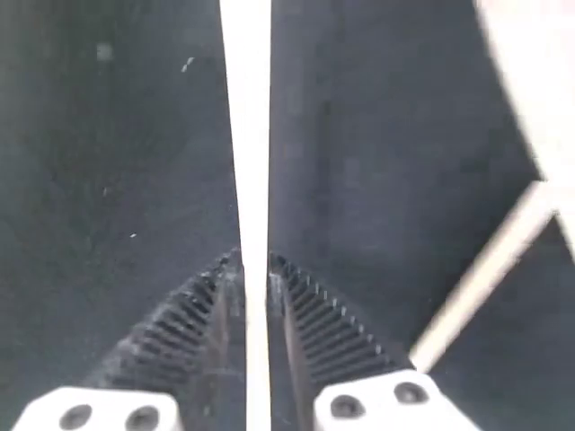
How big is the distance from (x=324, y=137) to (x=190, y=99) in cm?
4.7

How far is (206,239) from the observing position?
149 millimetres

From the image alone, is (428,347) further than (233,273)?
Yes

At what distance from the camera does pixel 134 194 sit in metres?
0.143

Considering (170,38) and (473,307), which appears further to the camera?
(473,307)

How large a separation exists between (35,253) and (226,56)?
0.321 ft

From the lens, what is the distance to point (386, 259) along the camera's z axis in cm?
15.5

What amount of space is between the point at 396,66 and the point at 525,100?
46 mm

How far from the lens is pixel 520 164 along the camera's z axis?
14.7 cm

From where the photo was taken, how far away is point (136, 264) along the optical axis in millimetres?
150

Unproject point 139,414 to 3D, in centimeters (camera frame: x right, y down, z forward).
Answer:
(-2.5, 3.6, 7.2)

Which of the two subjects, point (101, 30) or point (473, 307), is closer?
point (101, 30)

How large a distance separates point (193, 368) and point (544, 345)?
0.504 feet

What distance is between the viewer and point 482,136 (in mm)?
144

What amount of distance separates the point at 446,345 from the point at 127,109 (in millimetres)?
150

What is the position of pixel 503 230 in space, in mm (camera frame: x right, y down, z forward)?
(83, 8, 154)

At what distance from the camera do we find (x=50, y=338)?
157 mm

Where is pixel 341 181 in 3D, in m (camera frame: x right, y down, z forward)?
(0.021, -0.010, 0.146)

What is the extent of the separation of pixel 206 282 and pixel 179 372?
0.031 m

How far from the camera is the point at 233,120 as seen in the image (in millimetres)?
138

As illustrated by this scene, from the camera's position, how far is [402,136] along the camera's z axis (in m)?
0.142
